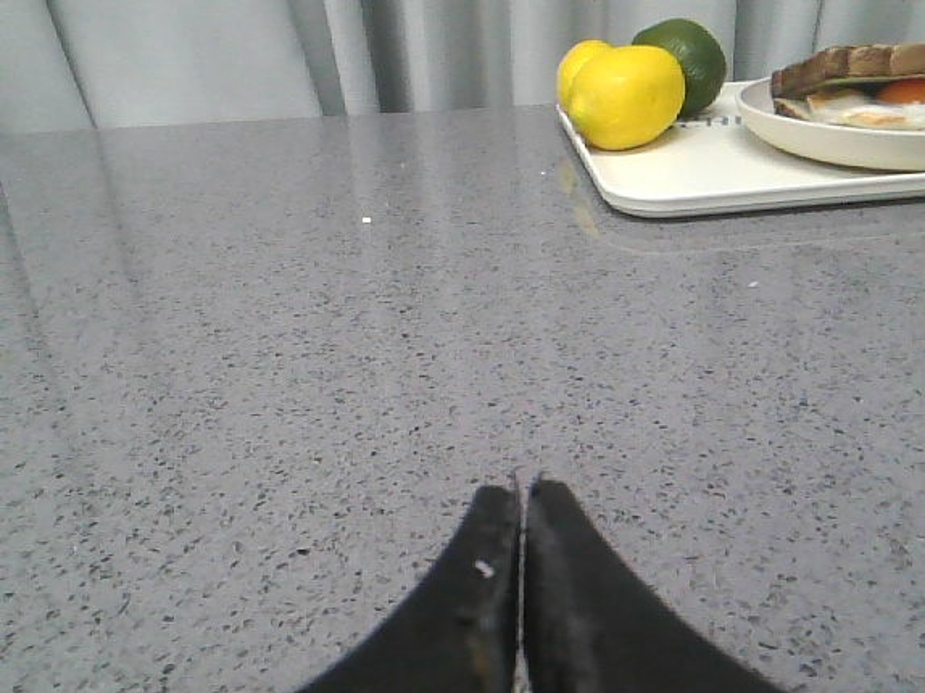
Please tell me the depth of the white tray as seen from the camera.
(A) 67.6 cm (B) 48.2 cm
(B)
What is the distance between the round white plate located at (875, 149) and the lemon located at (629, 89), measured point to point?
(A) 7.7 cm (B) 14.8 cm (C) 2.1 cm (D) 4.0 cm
(B)
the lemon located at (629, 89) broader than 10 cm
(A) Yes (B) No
(B)
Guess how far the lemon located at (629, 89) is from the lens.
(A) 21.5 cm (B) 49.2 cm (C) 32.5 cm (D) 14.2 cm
(B)
